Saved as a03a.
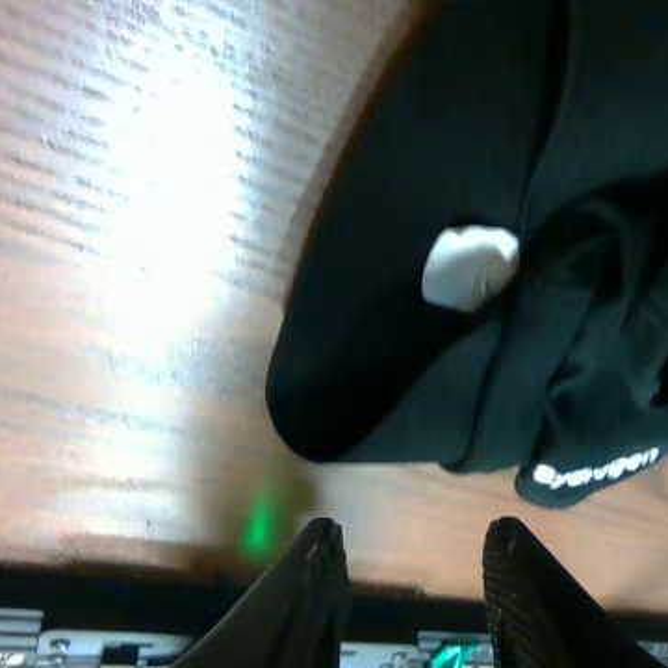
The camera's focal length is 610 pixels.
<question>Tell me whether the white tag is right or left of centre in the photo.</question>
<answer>right</answer>
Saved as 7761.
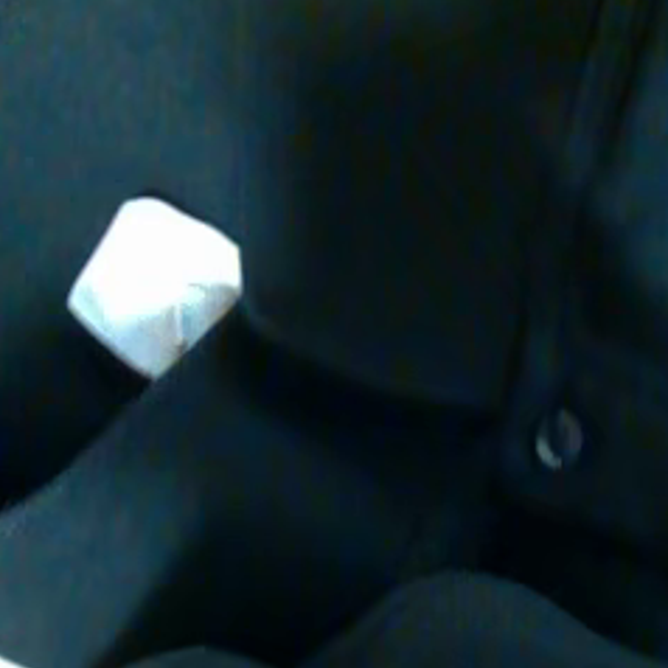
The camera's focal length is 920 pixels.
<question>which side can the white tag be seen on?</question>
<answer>left</answer>
